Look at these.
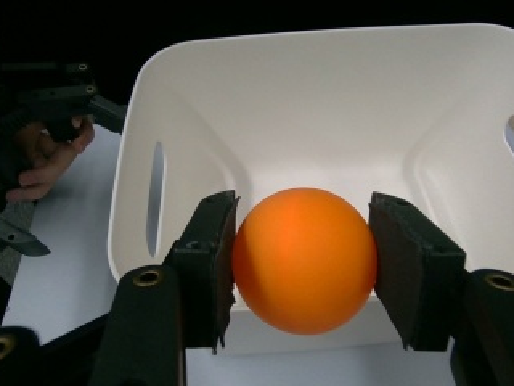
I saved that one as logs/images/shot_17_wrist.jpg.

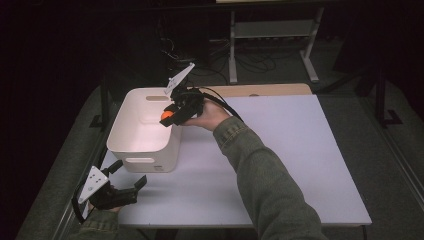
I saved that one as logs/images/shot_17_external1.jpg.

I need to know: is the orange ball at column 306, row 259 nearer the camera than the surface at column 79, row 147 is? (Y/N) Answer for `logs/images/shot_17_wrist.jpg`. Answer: Y
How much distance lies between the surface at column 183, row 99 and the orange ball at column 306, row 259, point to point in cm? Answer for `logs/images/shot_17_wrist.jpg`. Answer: 21 cm
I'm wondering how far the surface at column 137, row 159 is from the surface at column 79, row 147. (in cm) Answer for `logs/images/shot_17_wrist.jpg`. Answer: 11 cm
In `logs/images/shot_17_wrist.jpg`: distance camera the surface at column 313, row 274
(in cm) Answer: 8 cm
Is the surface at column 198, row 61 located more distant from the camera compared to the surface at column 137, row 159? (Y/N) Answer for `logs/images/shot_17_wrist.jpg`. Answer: Y
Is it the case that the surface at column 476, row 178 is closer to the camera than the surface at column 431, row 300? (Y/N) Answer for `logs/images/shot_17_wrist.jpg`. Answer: N
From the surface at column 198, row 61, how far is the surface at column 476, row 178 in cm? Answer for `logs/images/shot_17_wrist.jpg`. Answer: 24 cm
